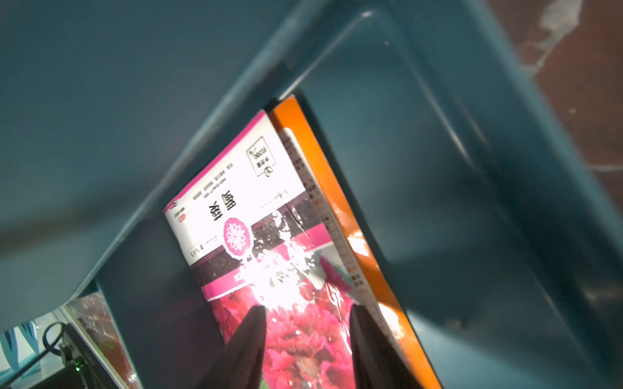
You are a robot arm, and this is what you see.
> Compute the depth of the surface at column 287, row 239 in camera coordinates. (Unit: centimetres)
11.8 centimetres.
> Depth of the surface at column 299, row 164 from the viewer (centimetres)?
11.2 centimetres.
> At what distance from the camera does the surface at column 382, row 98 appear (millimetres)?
97 millimetres.
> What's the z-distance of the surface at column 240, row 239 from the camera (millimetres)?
132 millimetres.
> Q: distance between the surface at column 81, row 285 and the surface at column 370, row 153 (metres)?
0.155 metres.
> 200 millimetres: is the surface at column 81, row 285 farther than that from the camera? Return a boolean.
False
